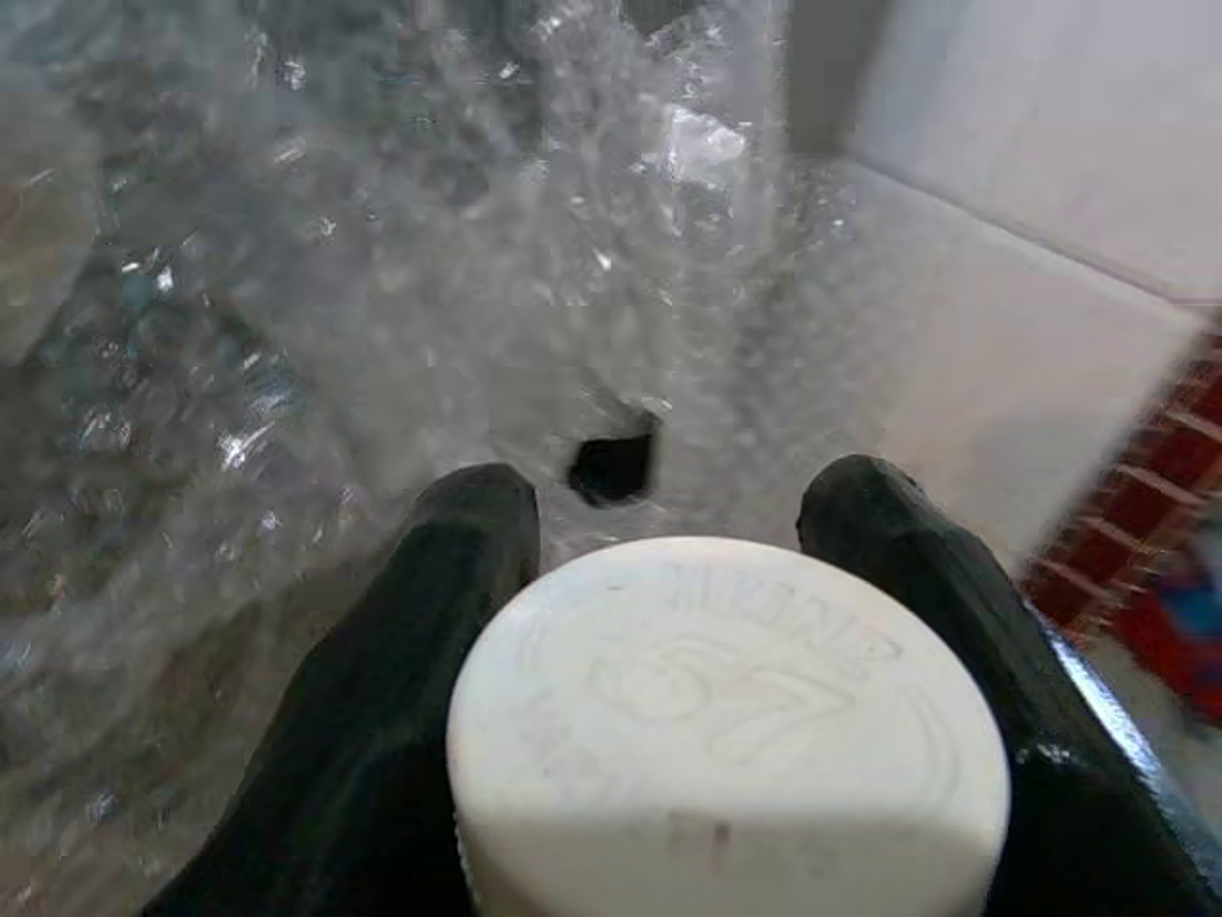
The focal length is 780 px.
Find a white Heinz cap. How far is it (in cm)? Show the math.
Position in the image: (707, 726)
Edge pixels: (449, 727), (995, 727)
Size in the image = 995 - 449 = 546 px
Physical size ≈ 4.1 cm
Depth = focal length × physical size / size in the image = 780 × 4.1 / 546 = 5.9 cm
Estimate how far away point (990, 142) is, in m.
0.56
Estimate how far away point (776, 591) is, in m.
0.07
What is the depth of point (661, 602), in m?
0.07
